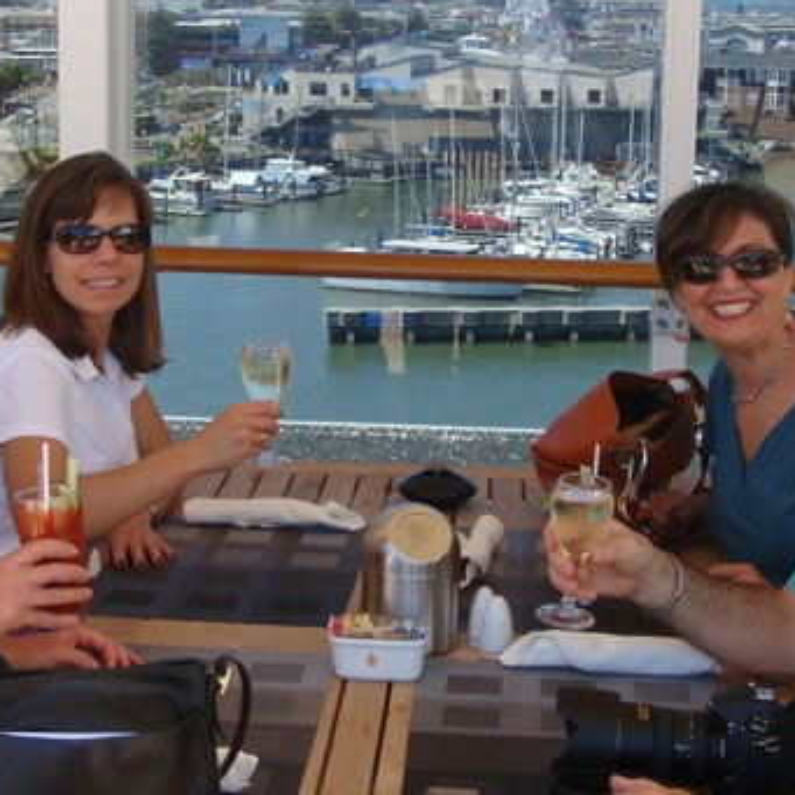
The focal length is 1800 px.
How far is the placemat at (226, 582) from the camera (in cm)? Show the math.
Opposite edges: (102, 570), (356, 584)
Physical span ≈ 35.3 cm
Span in the image = √((356 - 102)² + (584 - 570)²) = 254 px
Depth = focal length · physical span / span in the image = 1800 · 35.3 / 254 = 250.2 cm
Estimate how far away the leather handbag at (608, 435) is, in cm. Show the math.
Opposite edges: (532, 444), (698, 444)
Physical span ≈ 26.4 cm
Span in the image = 698 - 532 = 166 px
Depth = focal length · physical span / span in the image = 1800 · 26.4 / 166 = 286.3 cm
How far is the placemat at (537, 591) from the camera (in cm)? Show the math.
Opposite edges: (514, 529), (653, 636)
Physical span ≈ 24.2 cm
Span in the image = √((653 - 514)² + (636 - 529)²) = 175 px
Depth = focal length · physical span / span in the image = 1800 · 24.2 / 175 = 248.9 cm
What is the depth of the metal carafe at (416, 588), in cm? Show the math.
Opposite edges: (435, 509), (431, 654)
Physical span ≈ 17.6 cm
Span in the image = √((435 - 431)² + (654 - 509)²) = 145 px
Depth = focal length · physical span / span in the image = 1800 · 17.6 / 145 = 218.5 cm
